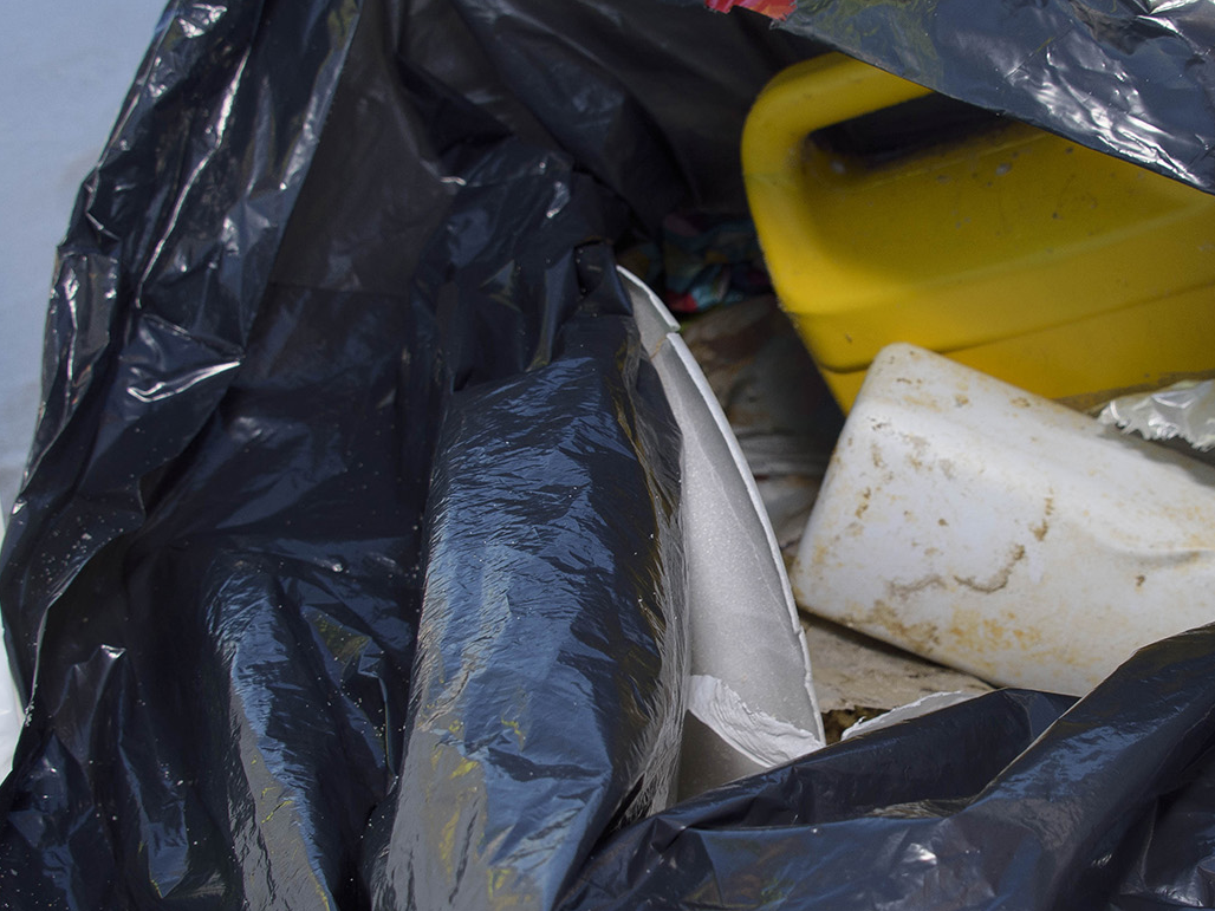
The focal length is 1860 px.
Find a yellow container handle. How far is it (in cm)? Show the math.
Pixel: (793, 125)
Endpoints: (767, 267), (850, 54)
Apparent size = √((850 − 767)² + (267 − 54)²) = 229 px
Actual size ≈ 6.8 cm
Distance from the camera = focal length × actual size / apparent size = 1860 × 6.8 / 229 = 55.2 cm
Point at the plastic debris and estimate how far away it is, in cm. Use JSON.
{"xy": [1027, 531], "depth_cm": 50.8}
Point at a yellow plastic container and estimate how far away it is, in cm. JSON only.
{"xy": [1004, 249], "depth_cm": 56.0}
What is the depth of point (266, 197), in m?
0.527
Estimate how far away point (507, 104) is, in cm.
58.3
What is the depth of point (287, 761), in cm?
43.3
